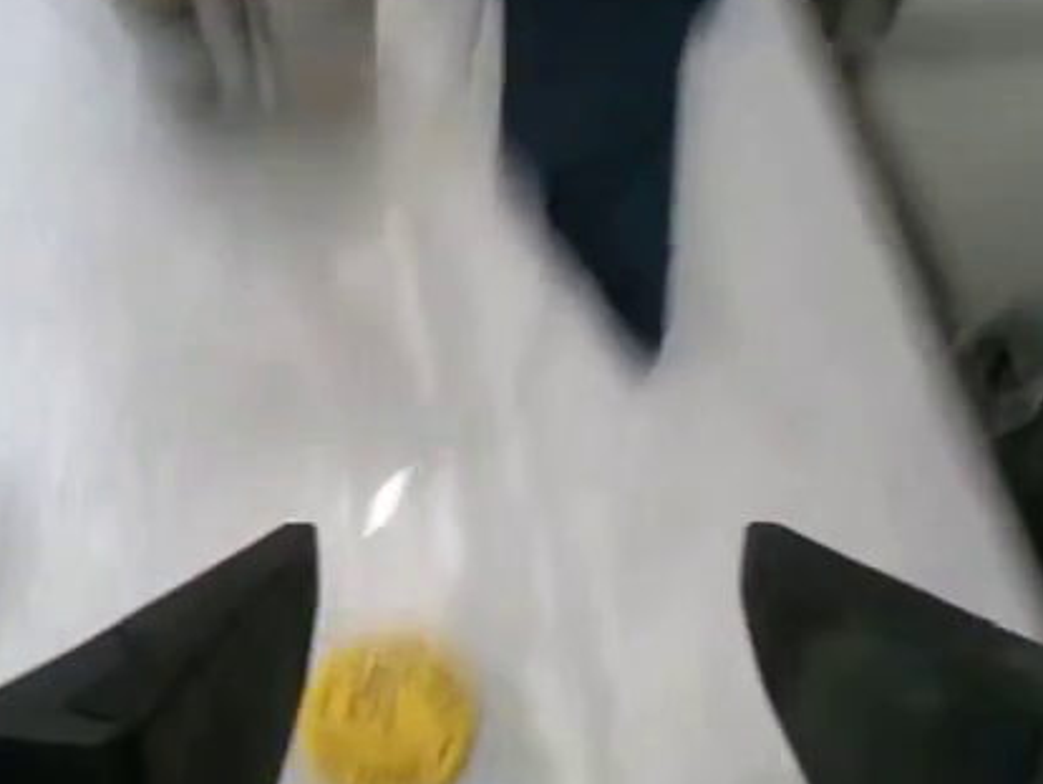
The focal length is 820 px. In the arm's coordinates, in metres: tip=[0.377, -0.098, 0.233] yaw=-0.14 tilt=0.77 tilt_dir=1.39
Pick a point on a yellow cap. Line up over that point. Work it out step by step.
Yellow cap: at (386, 714)
Where the gripper would land: (469, 715)
Error right in the image ≈ -0.027 m
Error up in the image ≈ -0.009 m
Image right, in the arm's axes = (cos(yaw), sin(yaw)) = (cos(-0.14), sin(-0.14)) = (0.990, -0.140)
Image up, in the arm's axes = (-sin(yaw), cos(yaw)) = (0.140, 0.990)
Move = error right * image right + error up * image up = -0.027 * (0.990, -0.140) + (-0.009) * (0.140, 0.990) = (-0.028, -0.005) m
New position = tip + move = (0.377, -0.098) + (-0.028, -0.005) = (0.349, -0.103) m
Distance to move = sqrt((-0.028)^2 + (-0.005)^2) = 0.028 m
Lined up already (within 0.02 m)? 0.028 >= 0.02, so no
